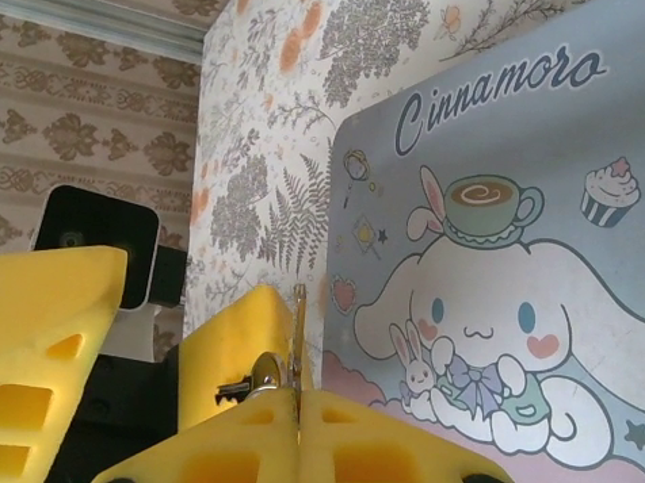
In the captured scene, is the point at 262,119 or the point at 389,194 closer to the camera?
the point at 389,194

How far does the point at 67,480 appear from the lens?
0.140 metres

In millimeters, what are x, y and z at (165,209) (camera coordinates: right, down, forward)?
(-231, -48, 765)

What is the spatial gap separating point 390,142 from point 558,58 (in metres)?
0.073

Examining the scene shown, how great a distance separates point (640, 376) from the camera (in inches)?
4.77

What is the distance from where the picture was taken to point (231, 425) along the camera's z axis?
7.8 cm

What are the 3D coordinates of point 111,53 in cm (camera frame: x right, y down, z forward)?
(-31.1, -27.8, 74.7)

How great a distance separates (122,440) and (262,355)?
0.073 metres

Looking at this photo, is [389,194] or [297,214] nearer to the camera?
[389,194]

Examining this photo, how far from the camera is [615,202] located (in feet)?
0.420

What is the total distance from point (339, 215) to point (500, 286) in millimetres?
93

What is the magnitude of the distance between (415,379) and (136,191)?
648 mm

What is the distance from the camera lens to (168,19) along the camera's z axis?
76.2 cm

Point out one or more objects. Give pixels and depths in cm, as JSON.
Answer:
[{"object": "mat", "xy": [613, 161], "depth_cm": 12.9}]

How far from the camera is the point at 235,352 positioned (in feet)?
0.400

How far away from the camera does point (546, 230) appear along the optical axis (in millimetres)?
144

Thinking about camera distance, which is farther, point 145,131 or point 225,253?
point 145,131

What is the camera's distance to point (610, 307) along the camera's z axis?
12.8 cm
